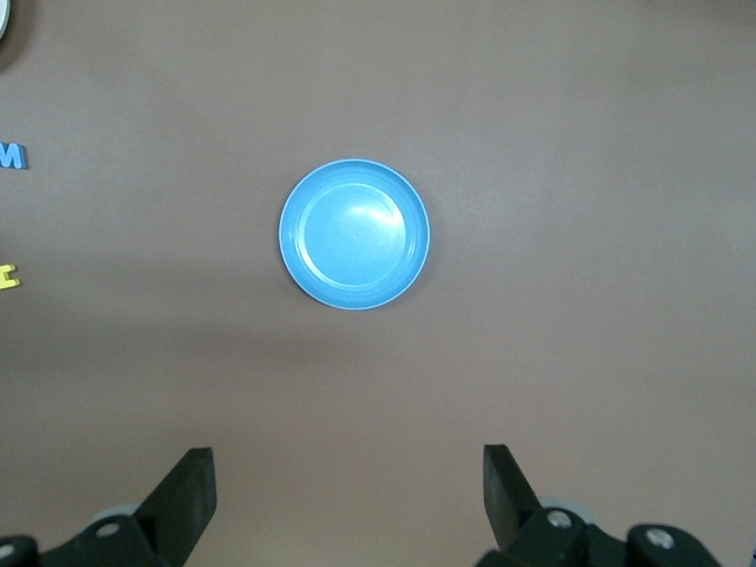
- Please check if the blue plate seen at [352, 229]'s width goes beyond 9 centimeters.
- Yes
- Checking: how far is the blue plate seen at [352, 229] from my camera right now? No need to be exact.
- 61 centimeters.
